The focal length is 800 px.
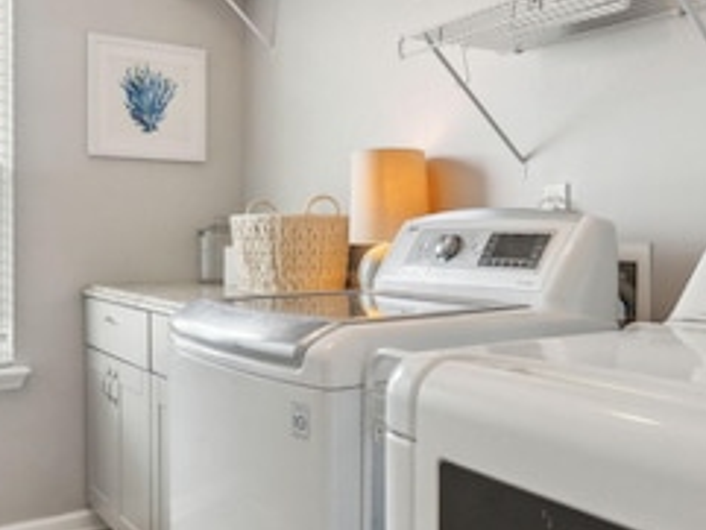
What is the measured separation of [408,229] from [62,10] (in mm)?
1874

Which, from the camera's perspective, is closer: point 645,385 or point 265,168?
point 645,385

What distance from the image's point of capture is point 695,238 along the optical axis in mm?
1502

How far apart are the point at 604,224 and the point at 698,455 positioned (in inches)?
35.4

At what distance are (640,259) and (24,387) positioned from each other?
7.47 feet

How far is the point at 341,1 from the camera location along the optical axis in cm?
265

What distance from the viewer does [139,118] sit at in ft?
10.3

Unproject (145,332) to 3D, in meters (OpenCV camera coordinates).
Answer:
(-0.61, 0.20, 2.46)

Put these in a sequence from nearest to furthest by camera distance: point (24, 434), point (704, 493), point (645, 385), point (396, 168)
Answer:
point (704, 493) → point (645, 385) → point (396, 168) → point (24, 434)

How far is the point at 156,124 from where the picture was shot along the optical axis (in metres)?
3.16

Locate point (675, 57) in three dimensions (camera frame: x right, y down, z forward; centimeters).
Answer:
(65, -41, 154)

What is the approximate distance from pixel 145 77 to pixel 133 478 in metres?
1.49

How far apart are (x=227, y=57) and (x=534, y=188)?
1821 millimetres

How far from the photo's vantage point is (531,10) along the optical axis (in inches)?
64.6

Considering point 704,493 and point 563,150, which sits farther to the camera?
point 563,150

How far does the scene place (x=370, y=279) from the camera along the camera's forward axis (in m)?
1.97

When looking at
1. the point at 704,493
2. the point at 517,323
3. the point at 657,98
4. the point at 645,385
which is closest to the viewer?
the point at 704,493

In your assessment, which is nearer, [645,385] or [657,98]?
[645,385]

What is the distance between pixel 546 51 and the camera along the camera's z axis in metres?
1.85

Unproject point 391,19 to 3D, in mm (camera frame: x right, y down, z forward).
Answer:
(125, -732, 2391)

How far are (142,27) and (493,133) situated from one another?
5.55ft

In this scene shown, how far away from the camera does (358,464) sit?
3.70 ft

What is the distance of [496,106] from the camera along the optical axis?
2.00m
